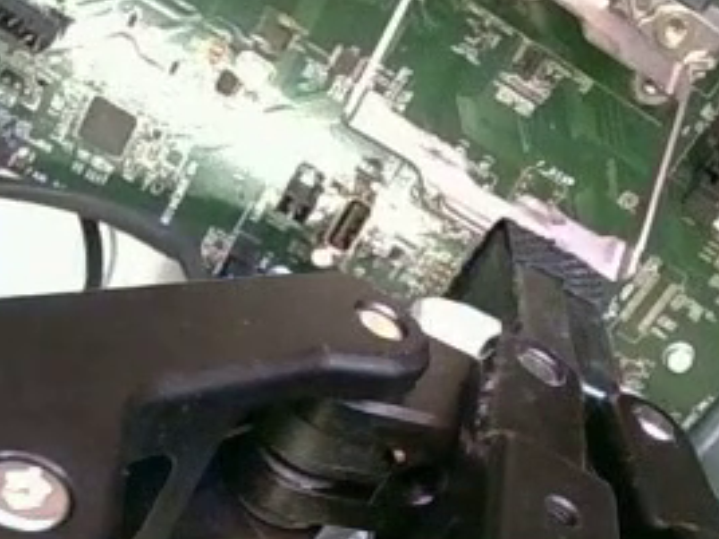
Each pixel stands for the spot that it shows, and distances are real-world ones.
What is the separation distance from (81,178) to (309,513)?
16.7 cm

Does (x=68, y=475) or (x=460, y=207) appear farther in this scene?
(x=460, y=207)

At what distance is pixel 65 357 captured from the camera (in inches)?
3.46

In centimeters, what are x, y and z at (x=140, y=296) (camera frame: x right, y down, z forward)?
(-2.0, 0.3, 10.1)

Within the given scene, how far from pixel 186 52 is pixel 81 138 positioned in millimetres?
33

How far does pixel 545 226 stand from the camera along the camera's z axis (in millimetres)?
253

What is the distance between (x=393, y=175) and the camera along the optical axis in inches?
9.92

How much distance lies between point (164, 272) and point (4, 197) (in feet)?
0.15

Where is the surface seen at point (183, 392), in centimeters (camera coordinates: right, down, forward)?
(-1.5, 1.1, 9.2)

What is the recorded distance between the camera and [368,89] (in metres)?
0.24

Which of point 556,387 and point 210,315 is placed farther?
point 556,387

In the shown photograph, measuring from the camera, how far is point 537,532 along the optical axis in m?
0.09

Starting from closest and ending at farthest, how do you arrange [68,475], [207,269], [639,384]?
[68,475] < [207,269] < [639,384]

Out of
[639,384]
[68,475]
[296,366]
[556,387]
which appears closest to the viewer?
[68,475]

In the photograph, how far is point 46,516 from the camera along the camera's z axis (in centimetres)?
7.2

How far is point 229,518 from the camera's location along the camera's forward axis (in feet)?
0.36

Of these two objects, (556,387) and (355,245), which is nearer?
(556,387)

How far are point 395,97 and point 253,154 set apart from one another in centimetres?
3.6

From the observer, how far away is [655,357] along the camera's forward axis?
26.4cm

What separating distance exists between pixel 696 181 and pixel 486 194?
0.160ft

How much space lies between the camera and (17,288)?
0.29m

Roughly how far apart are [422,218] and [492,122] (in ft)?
0.09

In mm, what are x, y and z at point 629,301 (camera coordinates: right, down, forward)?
(67, 8, 259)
